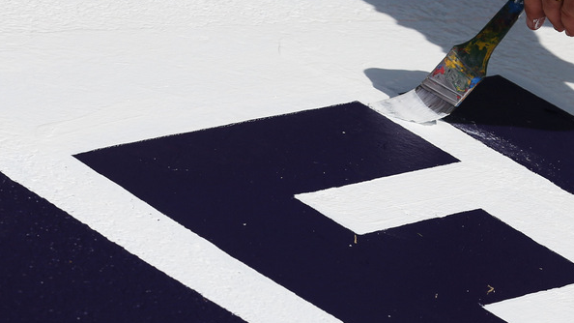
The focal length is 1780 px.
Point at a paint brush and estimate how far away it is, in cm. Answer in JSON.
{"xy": [454, 71], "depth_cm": 132.5}
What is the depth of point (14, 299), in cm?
109.3
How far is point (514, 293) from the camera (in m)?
1.18
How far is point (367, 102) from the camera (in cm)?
134.5
